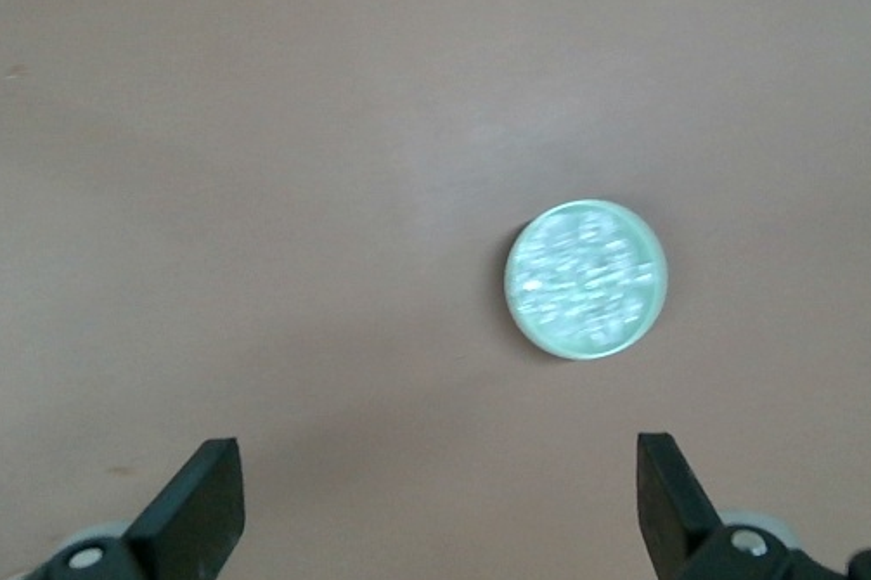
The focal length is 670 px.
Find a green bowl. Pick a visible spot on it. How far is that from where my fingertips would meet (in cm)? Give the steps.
Where the fingertips would meet: pixel (441, 447), depth ≈ 16.4 cm
Green bowl: pixel (587, 262), depth ≈ 58.8 cm
Ahead = object depth − fingertip depth = 58.8 − 16.4 = 42.4 cm
Right of the fingertips ≈ 10.1 cm
Down from the fingertips ≈ -0.8 cm
Straight-line distance = √(ahead² + right² + down²) = √(42.4² + 10.1² + (-0.8)²) = 43.6 cm
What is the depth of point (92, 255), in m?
0.582
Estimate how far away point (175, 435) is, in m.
0.583
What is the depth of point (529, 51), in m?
0.628
